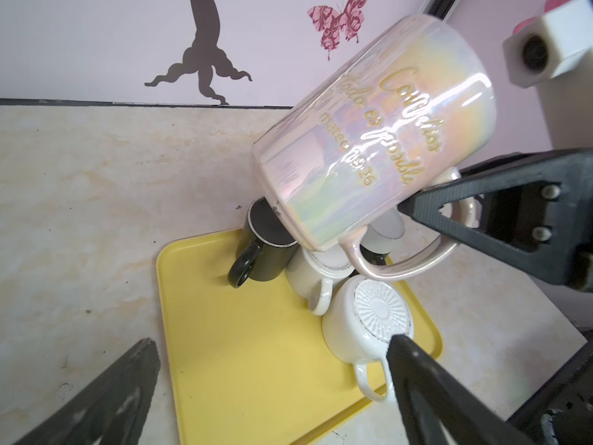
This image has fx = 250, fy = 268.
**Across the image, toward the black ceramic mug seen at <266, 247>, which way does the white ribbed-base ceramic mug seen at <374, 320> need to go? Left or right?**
left

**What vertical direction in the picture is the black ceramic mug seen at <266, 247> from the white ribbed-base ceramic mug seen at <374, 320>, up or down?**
up

